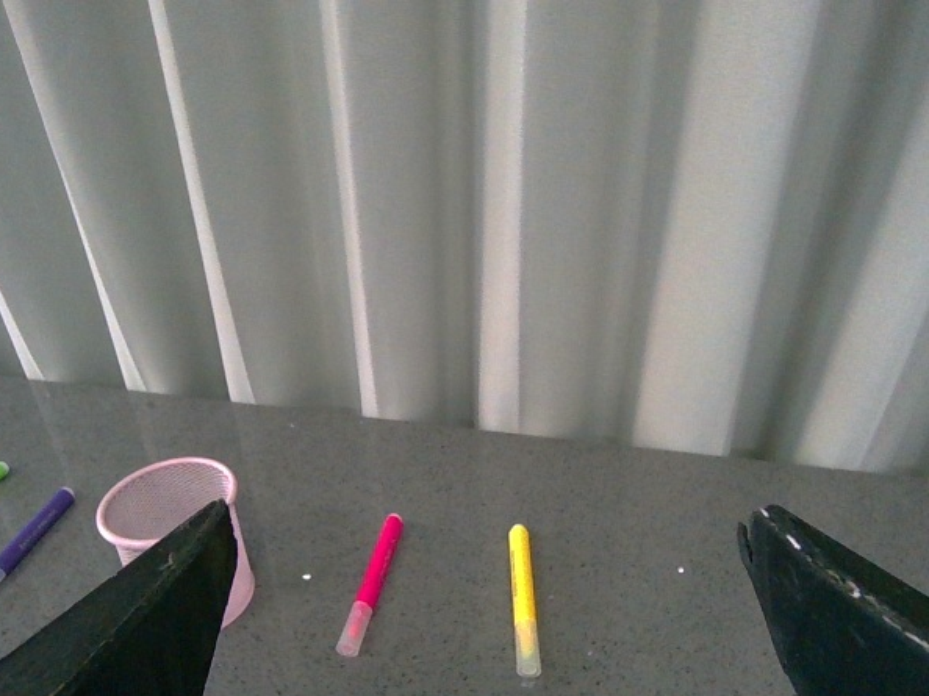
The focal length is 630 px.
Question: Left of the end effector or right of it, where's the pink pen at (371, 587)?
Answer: Left for the pink pen at (371, 587).

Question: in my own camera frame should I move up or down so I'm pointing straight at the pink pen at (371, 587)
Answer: Nudge it down.

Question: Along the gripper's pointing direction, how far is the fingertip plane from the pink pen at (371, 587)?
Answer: 0.252 m forward.

